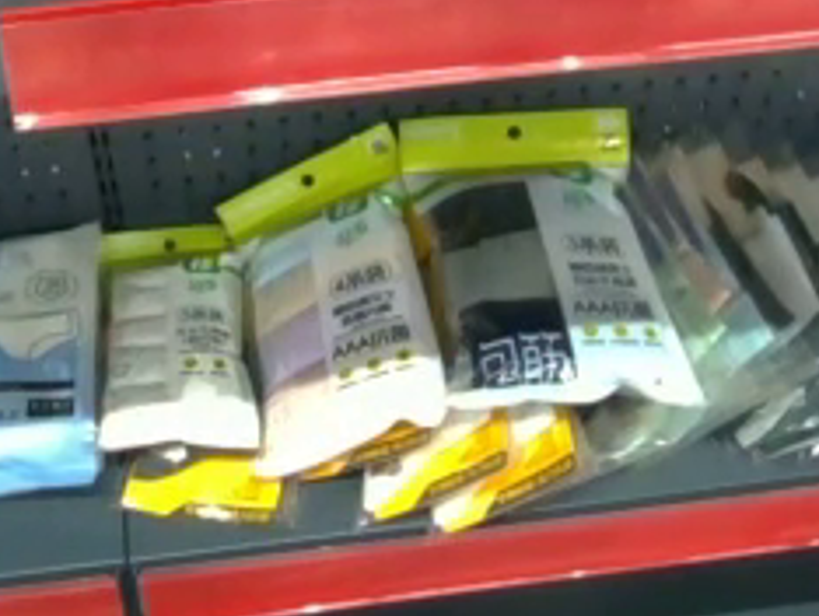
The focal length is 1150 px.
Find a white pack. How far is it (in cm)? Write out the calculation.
Pixel: (176, 383)
Opposite edges: (106, 339), (243, 339)
Span in the image = 243 - 106 = 137 px
Real span ≈ 8.7 cm
Distance from the camera = focal length × real span / span in the image = 1150 × 8.7 / 137 = 73.0 cm
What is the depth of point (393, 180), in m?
0.767
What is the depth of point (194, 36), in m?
0.374
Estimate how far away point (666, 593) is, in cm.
103.3
